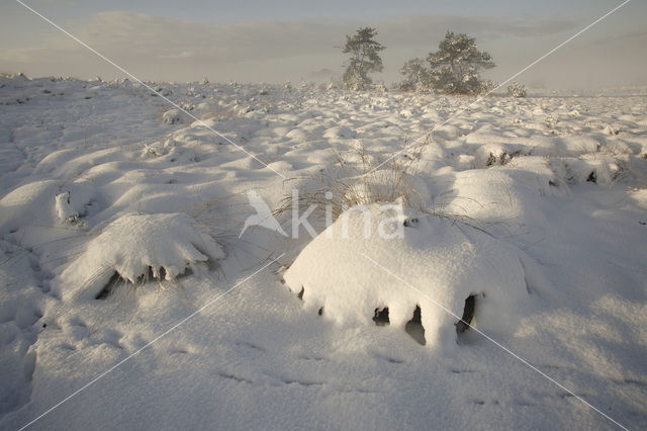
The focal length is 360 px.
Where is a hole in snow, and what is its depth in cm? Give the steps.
Position in the image: (417, 327)
Endpoints: (416, 306), (419, 343)
Span in the image = sqrt((419 - 416)**2 + (343 - 306)**2) = 37 px
Real span ~ 11.3 cm
Depth = focal length * real span / span in the image = 360 * 11.3 / 37 = 109.9 cm
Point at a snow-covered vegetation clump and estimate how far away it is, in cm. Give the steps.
Position in the image: (421, 266)
Endpoints: (295, 260), (528, 286)
Span in the image = sqrt((528 - 295)**2 + (286 - 260)**2) = 234 px
Real span ~ 73.1 cm
Depth = focal length * real span / span in the image = 360 * 73.1 / 234 = 112.5 cm
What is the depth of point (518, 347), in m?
1.006
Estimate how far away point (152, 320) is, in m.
1.139
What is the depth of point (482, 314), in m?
1.081
